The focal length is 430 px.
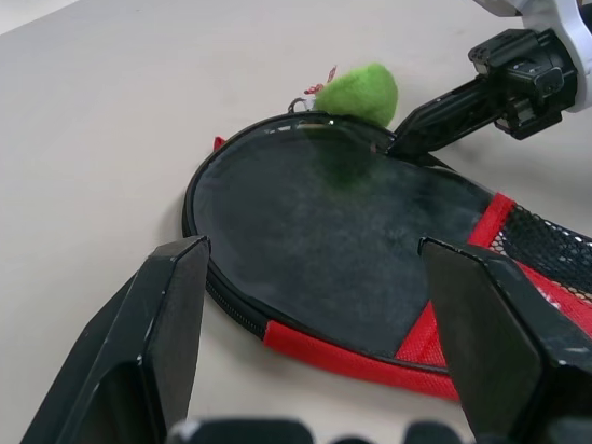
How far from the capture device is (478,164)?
306 millimetres

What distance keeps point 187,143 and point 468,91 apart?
192mm

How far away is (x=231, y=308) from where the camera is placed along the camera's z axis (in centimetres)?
19.8

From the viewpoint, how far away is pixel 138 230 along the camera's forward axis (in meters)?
0.242

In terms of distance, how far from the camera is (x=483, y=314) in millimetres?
75

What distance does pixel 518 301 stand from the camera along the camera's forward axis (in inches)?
2.75

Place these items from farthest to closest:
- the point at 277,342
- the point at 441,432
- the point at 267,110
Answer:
the point at 267,110 → the point at 277,342 → the point at 441,432

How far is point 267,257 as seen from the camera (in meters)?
0.221

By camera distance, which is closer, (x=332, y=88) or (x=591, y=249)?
(x=591, y=249)

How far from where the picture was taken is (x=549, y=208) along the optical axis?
278mm

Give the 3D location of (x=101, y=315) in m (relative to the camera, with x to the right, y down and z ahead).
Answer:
(-0.031, 0.015, 0.068)

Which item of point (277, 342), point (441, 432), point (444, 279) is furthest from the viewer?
point (277, 342)

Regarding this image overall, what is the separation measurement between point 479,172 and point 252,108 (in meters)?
0.178

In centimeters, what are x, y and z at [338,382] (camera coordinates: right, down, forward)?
(1.8, 6.9, 18.5)

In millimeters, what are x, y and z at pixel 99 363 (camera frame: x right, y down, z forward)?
(-28, 20, 60)

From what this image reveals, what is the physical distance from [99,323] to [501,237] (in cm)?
23.0

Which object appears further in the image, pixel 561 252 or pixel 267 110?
pixel 267 110

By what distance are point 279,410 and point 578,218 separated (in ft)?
0.741

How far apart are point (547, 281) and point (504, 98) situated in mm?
112

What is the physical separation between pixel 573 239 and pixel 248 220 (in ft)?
0.588

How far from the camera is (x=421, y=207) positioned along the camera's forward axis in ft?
0.853

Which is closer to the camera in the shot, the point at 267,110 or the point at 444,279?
the point at 444,279

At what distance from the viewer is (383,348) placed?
187 millimetres
